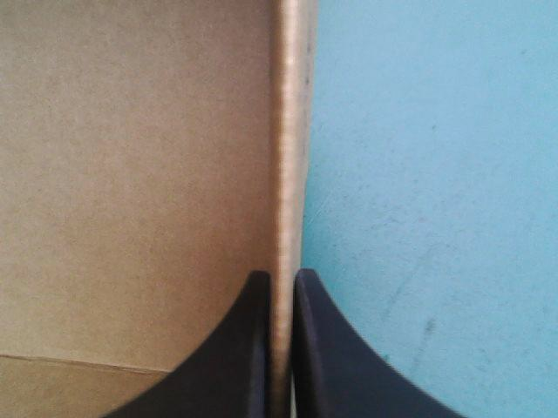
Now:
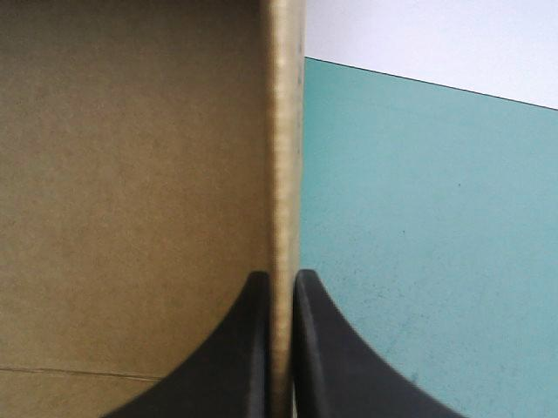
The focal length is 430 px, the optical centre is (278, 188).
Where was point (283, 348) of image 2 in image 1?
moved
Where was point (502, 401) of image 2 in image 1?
[539, 352]
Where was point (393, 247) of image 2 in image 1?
[415, 152]
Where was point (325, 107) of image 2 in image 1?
out of view
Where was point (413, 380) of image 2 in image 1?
[429, 328]
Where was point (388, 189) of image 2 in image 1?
[414, 64]
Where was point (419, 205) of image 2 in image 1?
[458, 88]
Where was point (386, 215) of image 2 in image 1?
[409, 105]
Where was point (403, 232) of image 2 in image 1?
[430, 129]
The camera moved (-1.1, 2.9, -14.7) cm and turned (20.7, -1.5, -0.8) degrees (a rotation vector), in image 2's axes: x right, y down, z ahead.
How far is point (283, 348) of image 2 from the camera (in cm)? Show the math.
In image 1: it moved, so can't triangulate
Depth ~ 9.7 cm
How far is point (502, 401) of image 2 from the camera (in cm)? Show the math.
In image 1: (539, 352)
Lens distortion: small
Corrected for the turn = (539, 352) rotated by (-20.7, 1.5, 0.8) degrees = (620, 581)
Disparity in y = 581 - 401 = 180 px
Pixels from centre = 581 - 188 = 393 px
Depth = (focal length * move down - pixels from centre * move ahead) / disparity = (430 * 2.9 - 393 * (-14.7)) / 180 = (1247 - (-5777.1)) / 180 = 7024.1 / 180 = 39.0 cm
